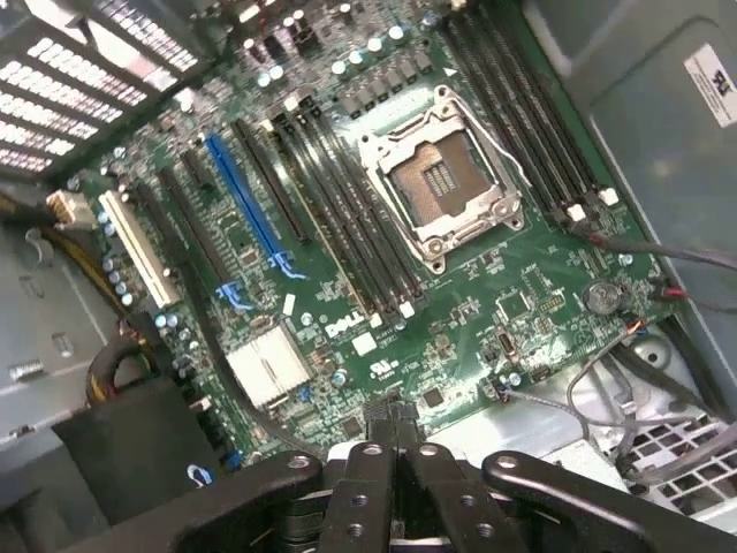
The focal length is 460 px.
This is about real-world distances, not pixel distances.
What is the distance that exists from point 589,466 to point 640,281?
0.13m

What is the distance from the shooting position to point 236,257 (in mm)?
308

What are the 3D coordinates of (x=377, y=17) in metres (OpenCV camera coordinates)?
(0.006, -0.168, 0.285)

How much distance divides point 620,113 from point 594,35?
42 mm

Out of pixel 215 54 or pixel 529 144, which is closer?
pixel 529 144

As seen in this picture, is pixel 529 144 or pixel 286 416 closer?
pixel 529 144

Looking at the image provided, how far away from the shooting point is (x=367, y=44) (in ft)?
0.93

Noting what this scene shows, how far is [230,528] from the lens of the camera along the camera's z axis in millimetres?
84

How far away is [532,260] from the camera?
0.28m

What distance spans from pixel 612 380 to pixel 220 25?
1.134 feet

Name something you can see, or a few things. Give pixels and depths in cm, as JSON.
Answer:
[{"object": "motherboard", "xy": [460, 311], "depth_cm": 29.2}]

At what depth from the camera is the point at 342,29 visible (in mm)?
288

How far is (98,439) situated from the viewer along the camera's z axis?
220 mm

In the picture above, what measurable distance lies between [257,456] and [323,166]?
0.668 feet

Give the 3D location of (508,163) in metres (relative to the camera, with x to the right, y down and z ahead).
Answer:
(0.088, -0.074, 0.281)

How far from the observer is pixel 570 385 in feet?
0.89

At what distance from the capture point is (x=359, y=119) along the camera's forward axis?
0.29 metres

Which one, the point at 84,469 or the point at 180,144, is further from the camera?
the point at 180,144
